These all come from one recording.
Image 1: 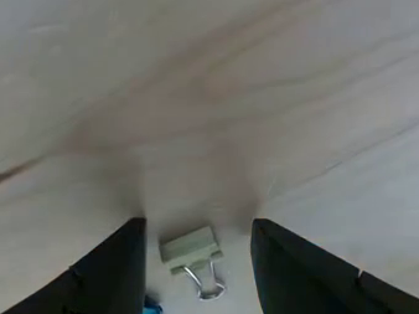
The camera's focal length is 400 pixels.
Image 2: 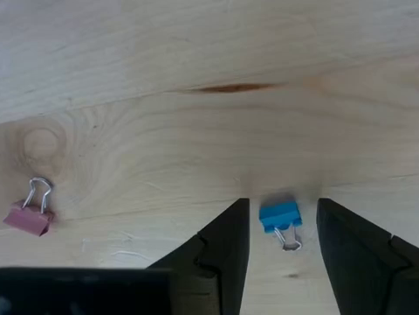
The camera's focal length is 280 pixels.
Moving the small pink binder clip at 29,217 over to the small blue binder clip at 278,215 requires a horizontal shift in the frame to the right.
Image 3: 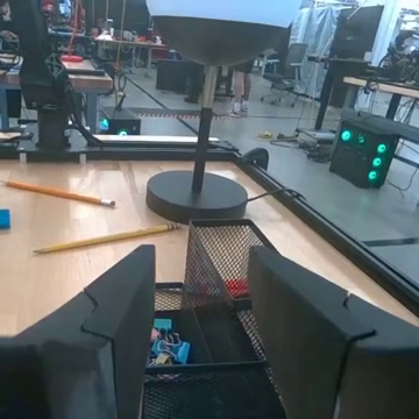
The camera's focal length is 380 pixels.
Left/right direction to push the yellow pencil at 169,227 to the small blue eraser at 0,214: left.
